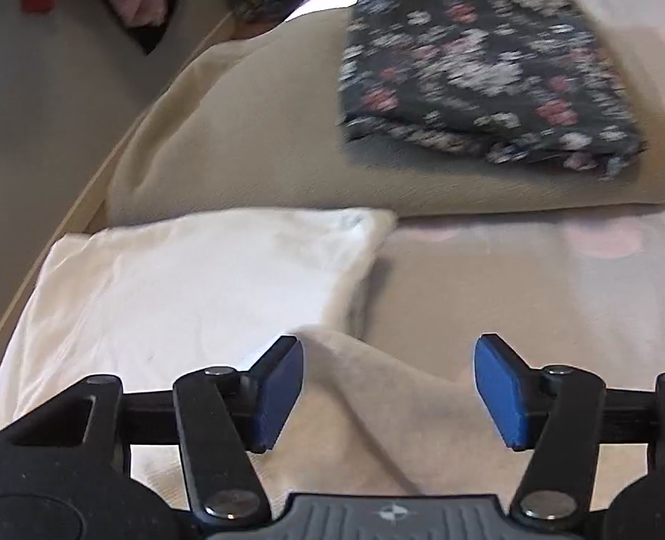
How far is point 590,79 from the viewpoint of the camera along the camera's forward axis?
1.283ft

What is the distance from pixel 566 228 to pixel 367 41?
245 millimetres

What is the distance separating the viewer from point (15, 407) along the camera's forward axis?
306 millimetres

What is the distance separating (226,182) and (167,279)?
0.130 meters

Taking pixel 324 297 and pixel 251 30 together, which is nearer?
pixel 324 297

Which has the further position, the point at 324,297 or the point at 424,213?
the point at 424,213

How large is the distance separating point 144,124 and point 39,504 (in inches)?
20.04

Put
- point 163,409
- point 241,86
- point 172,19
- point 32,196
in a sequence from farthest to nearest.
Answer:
point 172,19 > point 32,196 > point 241,86 > point 163,409

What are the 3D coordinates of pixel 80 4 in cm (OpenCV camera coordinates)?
(-67.9, -66.5, 116.4)

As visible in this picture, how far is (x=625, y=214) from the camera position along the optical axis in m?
0.404

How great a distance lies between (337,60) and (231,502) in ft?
1.583

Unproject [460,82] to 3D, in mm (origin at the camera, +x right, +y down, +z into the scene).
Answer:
(104, -154, 414)

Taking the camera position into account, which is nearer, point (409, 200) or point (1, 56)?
point (409, 200)

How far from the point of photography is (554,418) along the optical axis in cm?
8.3

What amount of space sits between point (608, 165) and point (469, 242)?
12.8cm

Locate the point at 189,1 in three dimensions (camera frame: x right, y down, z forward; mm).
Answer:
(-498, -875, 1579)

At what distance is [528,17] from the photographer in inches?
18.40

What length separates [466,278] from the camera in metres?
0.407

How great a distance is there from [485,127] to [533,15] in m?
0.190

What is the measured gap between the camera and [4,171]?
1066mm

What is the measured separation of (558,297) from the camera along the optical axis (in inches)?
14.89

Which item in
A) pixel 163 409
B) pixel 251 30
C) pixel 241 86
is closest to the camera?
pixel 163 409

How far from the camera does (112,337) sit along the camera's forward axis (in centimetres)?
33.7
